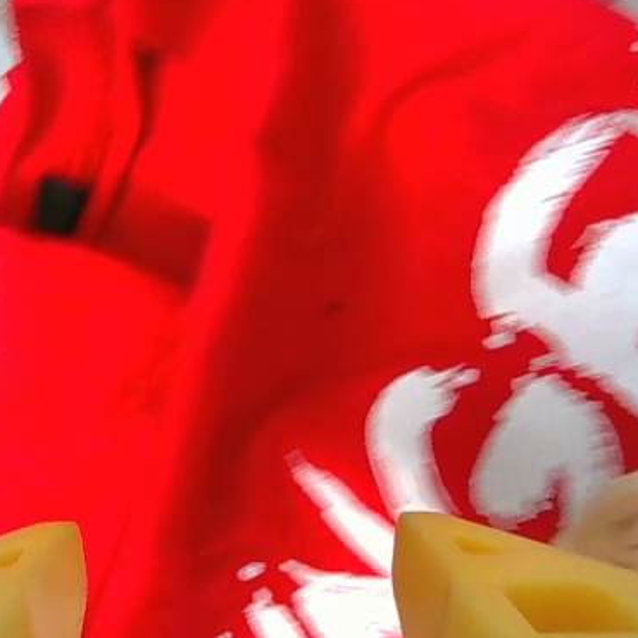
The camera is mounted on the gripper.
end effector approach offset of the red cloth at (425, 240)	70 mm.
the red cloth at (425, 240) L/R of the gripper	Right.
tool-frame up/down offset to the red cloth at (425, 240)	Up: 19 mm.
